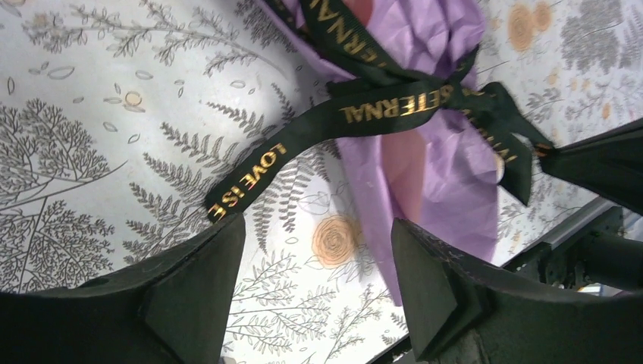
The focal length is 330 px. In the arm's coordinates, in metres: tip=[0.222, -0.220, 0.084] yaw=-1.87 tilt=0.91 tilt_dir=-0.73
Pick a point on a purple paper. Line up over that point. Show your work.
Purple paper: pixel (436, 199)
Spot straight below the gripper: (264, 206)
Offset right in the image ≈ 0.125 m
Offset up in the image ≈ 0.003 m
Image right, in the arm's axes = (cos(yaw), sin(yaw)) = (cos(-1.87), sin(-1.87)) = (-0.295, -0.956)
Image up, in the arm's axes = (-sin(yaw), cos(yaw)) = (0.956, -0.295)
Move = offset right × image right + offset up × image up = 0.125 × (-0.295, -0.956) + 0.003 × (0.956, -0.295) = (-0.034, -0.120) m
Target = tip + move = (0.222, -0.220) + (-0.034, -0.120) = (0.188, -0.340) m
Distance to move = √((-0.034)² + (-0.120)²) = 0.125 m
Lined up before the move (within 0.02 m)? 0.125 ≥ 0.02, so no
